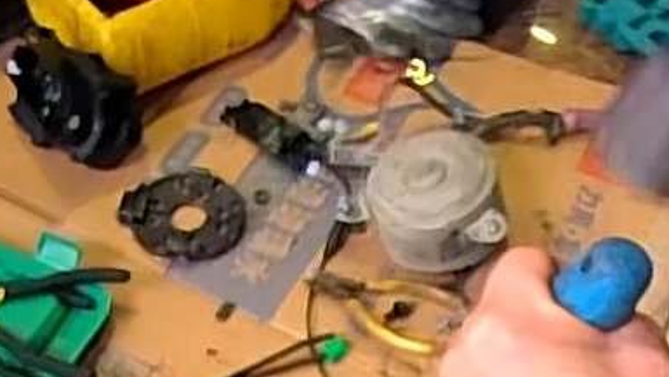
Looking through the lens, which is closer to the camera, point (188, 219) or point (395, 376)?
point (395, 376)

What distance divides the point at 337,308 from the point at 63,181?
0.264 meters

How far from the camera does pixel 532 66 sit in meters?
1.008

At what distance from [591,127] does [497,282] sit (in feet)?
1.866

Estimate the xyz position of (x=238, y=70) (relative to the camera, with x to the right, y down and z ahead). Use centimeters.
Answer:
(-8.9, -11.1, 100.5)

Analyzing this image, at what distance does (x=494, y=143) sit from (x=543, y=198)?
0.067m

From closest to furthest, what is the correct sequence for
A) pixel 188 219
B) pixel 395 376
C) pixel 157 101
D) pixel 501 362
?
pixel 501 362 → pixel 395 376 → pixel 188 219 → pixel 157 101

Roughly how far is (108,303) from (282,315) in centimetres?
13.3

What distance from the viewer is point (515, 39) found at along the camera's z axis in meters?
1.057

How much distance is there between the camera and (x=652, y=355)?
1.234 feet

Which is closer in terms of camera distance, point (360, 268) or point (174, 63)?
point (360, 268)

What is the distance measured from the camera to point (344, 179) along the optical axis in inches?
35.21

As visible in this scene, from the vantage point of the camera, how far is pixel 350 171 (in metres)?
0.907

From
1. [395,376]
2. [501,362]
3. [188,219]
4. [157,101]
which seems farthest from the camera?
[157,101]

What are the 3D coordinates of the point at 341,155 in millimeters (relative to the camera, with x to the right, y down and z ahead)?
(6, -28, 920)

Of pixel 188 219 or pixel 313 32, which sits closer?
pixel 188 219

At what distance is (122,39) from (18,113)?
11.8cm

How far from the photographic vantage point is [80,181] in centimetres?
90.3

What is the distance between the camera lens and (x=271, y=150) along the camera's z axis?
0.926 metres

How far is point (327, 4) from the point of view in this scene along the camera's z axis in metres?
1.061

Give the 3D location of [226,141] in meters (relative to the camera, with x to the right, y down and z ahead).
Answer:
(-0.094, -0.041, 0.934)

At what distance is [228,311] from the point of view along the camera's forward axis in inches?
32.53

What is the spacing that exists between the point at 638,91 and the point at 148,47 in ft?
2.123
